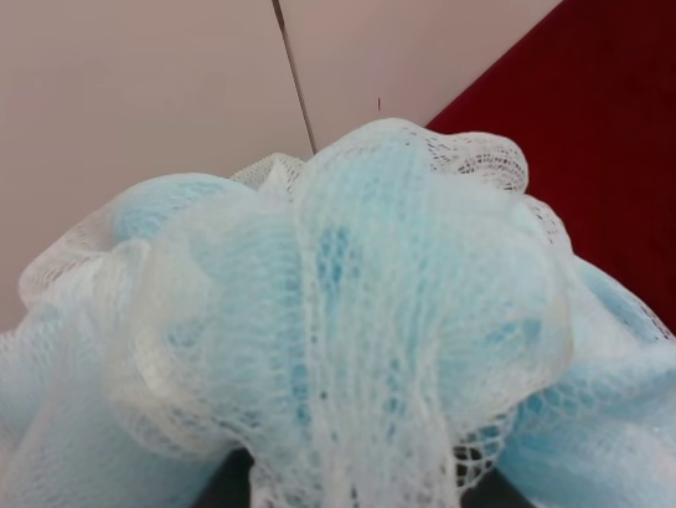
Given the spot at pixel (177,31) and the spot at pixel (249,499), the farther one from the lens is the spot at pixel (177,31).
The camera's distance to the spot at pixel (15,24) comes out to 24 cm.
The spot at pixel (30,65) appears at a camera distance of 25 cm.
